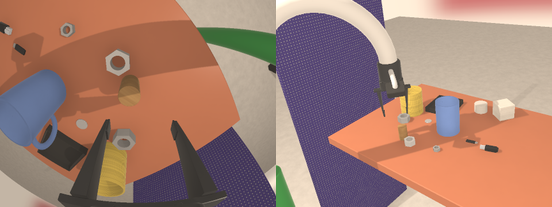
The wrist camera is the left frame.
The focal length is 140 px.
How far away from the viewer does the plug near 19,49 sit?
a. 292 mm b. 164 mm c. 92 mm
b.

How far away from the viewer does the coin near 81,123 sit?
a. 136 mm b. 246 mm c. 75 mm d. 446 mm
b.

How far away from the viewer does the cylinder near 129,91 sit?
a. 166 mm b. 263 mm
a.

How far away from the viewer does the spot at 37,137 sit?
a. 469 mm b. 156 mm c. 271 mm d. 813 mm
c.

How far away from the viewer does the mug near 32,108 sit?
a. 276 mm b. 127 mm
b.

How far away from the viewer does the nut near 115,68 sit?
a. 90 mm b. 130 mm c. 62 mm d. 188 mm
d.

